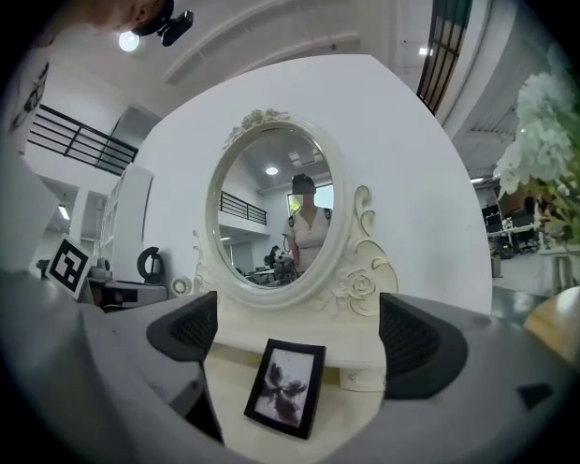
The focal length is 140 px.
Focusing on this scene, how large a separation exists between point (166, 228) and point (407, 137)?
1132 millimetres

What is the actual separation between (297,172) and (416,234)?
0.383 m

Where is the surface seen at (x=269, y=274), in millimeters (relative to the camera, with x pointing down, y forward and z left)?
(128, 413, 61)

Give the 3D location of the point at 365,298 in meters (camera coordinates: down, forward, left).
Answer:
(0.149, 0.273, -0.165)

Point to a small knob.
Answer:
[354, 376]

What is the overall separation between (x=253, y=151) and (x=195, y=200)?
0.328 metres

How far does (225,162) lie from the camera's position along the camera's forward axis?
526mm

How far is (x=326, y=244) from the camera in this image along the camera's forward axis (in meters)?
0.319

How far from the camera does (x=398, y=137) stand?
313 millimetres

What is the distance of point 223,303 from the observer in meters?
0.424

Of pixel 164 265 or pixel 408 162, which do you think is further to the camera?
pixel 164 265

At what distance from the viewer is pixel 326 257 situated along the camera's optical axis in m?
0.313

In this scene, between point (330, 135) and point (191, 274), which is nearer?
point (330, 135)

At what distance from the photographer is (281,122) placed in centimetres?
42.4

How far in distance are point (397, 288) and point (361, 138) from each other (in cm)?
41.7

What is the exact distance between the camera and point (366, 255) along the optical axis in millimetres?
291

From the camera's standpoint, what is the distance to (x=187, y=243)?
54.4cm

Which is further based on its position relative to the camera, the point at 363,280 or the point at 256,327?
the point at 256,327
